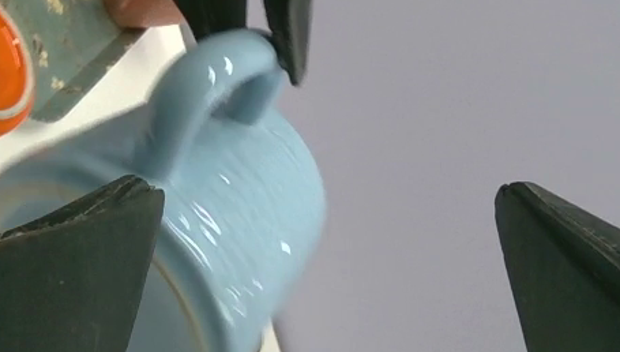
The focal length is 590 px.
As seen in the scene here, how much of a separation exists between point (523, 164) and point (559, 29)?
6.70 inches

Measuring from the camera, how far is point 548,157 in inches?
28.01

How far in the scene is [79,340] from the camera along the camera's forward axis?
10.8 centimetres

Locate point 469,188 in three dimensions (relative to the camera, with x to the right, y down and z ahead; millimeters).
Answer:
(201, 16, 738)

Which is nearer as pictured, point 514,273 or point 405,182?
point 514,273

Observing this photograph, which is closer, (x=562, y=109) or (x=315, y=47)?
(x=562, y=109)

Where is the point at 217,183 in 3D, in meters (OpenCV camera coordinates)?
(-0.027, 0.002, 0.173)

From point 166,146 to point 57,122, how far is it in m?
0.351

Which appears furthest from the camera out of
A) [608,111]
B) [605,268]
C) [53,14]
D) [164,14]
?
[608,111]

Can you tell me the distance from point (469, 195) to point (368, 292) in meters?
0.182

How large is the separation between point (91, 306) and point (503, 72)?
0.674 m

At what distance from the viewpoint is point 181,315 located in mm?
162

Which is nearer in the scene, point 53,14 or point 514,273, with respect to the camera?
point 514,273

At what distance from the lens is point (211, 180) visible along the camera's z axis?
6.79 inches

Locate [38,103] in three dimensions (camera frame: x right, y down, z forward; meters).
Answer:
(-0.202, -0.055, 0.444)

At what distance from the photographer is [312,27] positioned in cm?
74.7

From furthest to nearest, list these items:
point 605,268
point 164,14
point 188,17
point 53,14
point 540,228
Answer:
point 164,14 → point 53,14 → point 188,17 → point 540,228 → point 605,268

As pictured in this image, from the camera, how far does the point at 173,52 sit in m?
0.724

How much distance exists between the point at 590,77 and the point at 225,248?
0.648m

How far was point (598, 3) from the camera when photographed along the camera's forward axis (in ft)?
2.188

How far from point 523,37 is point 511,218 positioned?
2.046 feet

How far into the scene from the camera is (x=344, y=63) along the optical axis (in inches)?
29.39

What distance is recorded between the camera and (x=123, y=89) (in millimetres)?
577
